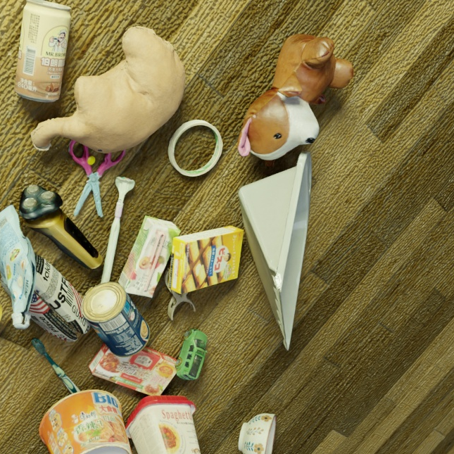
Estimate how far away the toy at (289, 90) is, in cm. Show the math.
Edges: (328, 37), (263, 160)
Real size ≈ 20.6 cm
Apparent size = √((328 - 263)² + (160 - 37)²) = 139 px
Focal length ≈ 650 px
Distance from the camera = focal length × real size / apparent size = 650 × 20.6 / 139 = 96.3 cm
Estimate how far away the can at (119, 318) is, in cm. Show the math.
Edges: (93, 286), (138, 352)
Real size ≈ 12.5 cm
Apparent size = √((138 - 93)² + (352 - 286)²) = 80 px
Distance from the camera = focal length × real size / apparent size = 650 × 12.5 / 80 = 101.6 cm
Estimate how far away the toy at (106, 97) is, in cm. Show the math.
Edges: (39, 149), (157, 34)
Real size ≈ 22.0 cm
Apparent size = √((157 - 39)² + (149 - 34)²) = 165 px
Distance from the camera = focal length × real size / apparent size = 650 × 22.0 / 165 = 86.7 cm
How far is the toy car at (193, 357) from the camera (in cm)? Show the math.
Edges: (199, 329), (185, 380)
Real size ≈ 9.2 cm
Apparent size = √((199 - 185)² + (380 - 329)²) = 53 px
Distance from the camera = focal length × real size / apparent size = 650 × 9.2 / 53 = 112.8 cm
